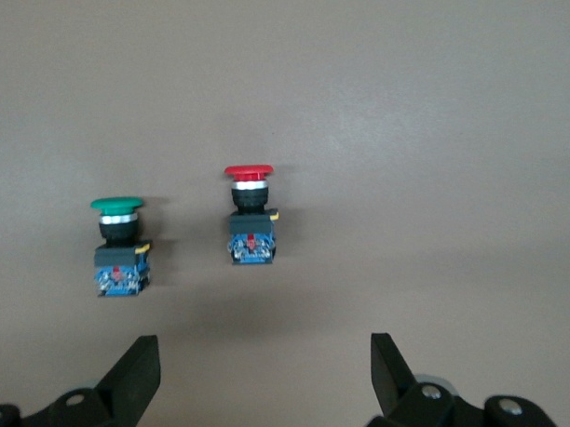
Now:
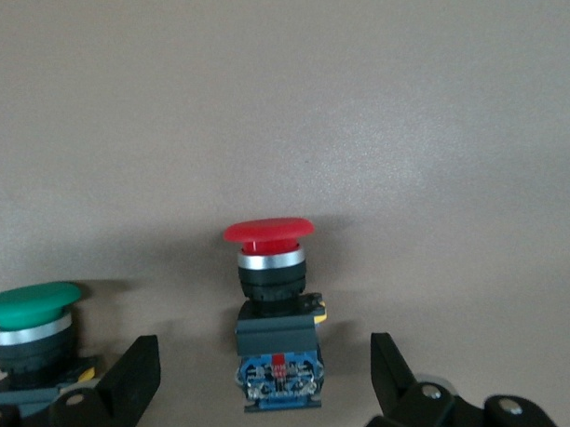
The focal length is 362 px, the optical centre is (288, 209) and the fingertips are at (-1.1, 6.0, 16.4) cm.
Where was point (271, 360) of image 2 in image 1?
[247, 237]
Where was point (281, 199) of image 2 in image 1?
[258, 154]
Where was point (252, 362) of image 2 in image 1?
[237, 238]
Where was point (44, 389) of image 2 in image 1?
[126, 248]
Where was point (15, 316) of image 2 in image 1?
[111, 207]
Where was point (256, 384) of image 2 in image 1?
[238, 250]
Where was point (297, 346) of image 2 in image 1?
[261, 230]
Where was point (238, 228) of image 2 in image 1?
[231, 169]
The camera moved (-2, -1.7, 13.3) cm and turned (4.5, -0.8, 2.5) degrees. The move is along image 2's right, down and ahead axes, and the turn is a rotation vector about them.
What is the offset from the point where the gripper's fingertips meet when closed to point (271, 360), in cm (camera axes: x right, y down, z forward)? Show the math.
Match in image 1: (247, 237)
Lens distortion: small
With the camera's turn undone = (247, 237) rotated by (-4.5, 0.8, -2.5) degrees = (254, 267)
Disparity in y = 267 − 360 = -93 px
Pixels from centre = 267 − 209 = 58 px
Depth = (focal length × move down − pixels from centre × move ahead) / disparity = (362 × (-1.7) − 58 × 13.3) / (-93) = (-615.4 − 771.4) / (-93) = -1386.8 / (-93) = 14.9 cm
Right of the camera = (x − centre x) × depth / focal length = (271 − 288) × 14.9 / 362 = -0.7 cm
Down from the camera = (y − centre y) × depth / focal length = (360 − 209) × 14.9 / 362 = 6.2 cm
Offset = (right, down, depth) − fingertips = (-0.7, 6.2, 14.9) − (-1.1, 6.0, 16.4) = (0.4, 0.2, -1.5) cm
If I closed now, would that point be between the fingertips? yes
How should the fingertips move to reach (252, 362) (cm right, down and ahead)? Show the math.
Match in image 1: (237, 238)
Lens distortion: small
With the camera's turn undone = (237, 238) rotated by (-4.5, 0.8, -2.5) degrees = (244, 269)
Disparity in y = 269 − 362 = -93 px
Pixels from centre = 269 − 209 = 60 px
Depth = (focal length × move down − pixels from centre × move ahead) / disparity = (362 × (-1.7) − 60 × 13.3) / (-93) = (-615.4 − 798) / (-93) = -1413.4 / (-93) = 15.2 cm
Right of the camera = (x − centre x) × depth / focal length = (252 − 288) × 15.2 / 362 = -1.5 cm
Down from the camera = (y − centre y) × depth / focal length = (362 − 209) × 15.2 / 362 = 6.4 cm
Offset = (right, down, depth) − fingertips = (-1.5, 6.4, 15.2) − (-1.1, 6.0, 16.4) = (-0.4, 0.4, -1.2) cm
If I closed now, would that point be between the fingertips? yes
